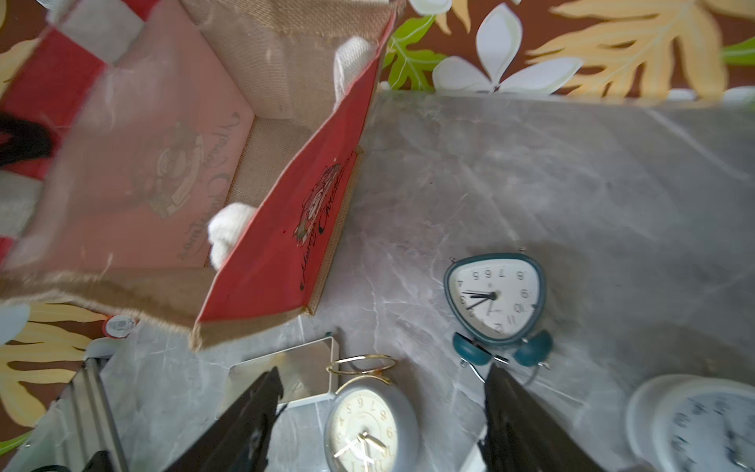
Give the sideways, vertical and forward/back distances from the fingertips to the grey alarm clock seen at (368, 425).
left: 0.008 m, down: 0.162 m and forward: 0.080 m

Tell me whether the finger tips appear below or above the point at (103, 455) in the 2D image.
above

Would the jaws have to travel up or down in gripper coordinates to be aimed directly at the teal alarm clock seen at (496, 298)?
down

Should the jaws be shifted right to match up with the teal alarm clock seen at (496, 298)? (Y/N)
Y

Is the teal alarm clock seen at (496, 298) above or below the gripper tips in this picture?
above

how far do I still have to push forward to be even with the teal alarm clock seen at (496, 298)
0.133 m

